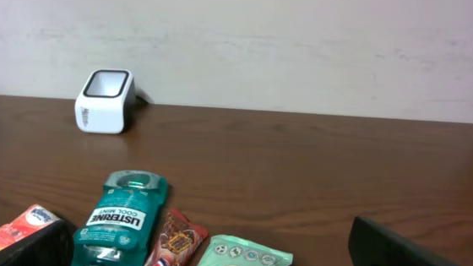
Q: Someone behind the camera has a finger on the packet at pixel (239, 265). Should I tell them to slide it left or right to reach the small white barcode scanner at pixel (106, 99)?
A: left
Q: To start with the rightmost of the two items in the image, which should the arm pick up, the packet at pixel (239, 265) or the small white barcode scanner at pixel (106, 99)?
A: the packet
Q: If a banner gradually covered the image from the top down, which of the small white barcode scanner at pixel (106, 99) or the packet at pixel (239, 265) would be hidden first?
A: the small white barcode scanner
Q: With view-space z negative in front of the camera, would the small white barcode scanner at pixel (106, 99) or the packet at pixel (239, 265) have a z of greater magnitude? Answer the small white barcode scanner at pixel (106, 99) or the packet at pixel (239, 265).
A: the small white barcode scanner
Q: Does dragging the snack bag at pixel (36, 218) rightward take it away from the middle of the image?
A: no
